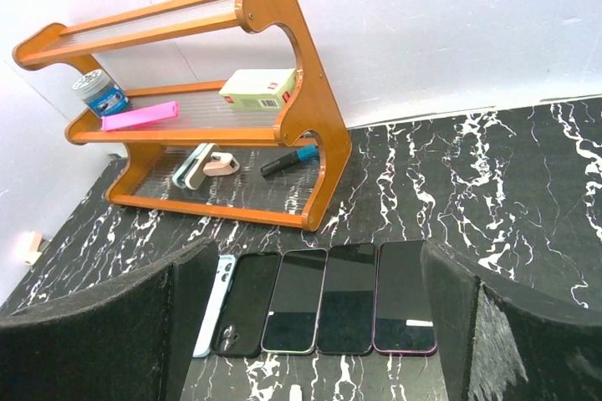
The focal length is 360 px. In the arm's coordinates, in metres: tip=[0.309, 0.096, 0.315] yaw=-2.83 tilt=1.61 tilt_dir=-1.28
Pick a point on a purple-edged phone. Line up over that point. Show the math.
Purple-edged phone: at (403, 332)
Going straight down, the gripper lands: below the image
Error right in the image ≈ -0.011 m
Error up in the image ≈ 0.082 m
Image right, in the arm's axes = (cos(yaw), sin(yaw)) = (cos(-2.83), sin(-2.83)) = (-0.952, -0.307)
Image up, in the arm's axes = (-sin(yaw), cos(yaw)) = (0.307, -0.952)
Move = error right × image right + error up × image up = -0.011 × (-0.952, -0.307) + 0.082 × (0.307, -0.952) = (0.036, -0.075) m
New position = tip + move = (0.309, 0.096) + (0.036, -0.075) = (0.345, 0.021) m
Length of the move = √(0.036² + (-0.075)²) = 0.083 m
Lined up before the move (within 0.02 m)? 0.083 ≥ 0.02, so no
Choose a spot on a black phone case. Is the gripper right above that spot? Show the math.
Black phone case: at (246, 305)
Going straight down, the gripper lands: below the image
Error right in the image ≈ -0.221 m
Error up in the image ≈ 0.152 m
Image right, in the arm's axes = (cos(yaw), sin(yaw)) = (cos(-2.83), sin(-2.83)) = (-0.952, -0.307)
Image up, in the arm's axes = (-sin(yaw), cos(yaw)) = (0.307, -0.952)
Move = error right × image right + error up × image up = -0.221 × (-0.952, -0.307) + 0.152 × (0.307, -0.952) = (0.257, -0.077) m
New position = tip + move = (0.309, 0.096) + (0.257, -0.077) = (0.566, 0.019) m
Length of the move = √(0.257² + (-0.077)²) = 0.268 m
Lined up (within 0.02 m)? 0.268 ≥ 0.02, so no
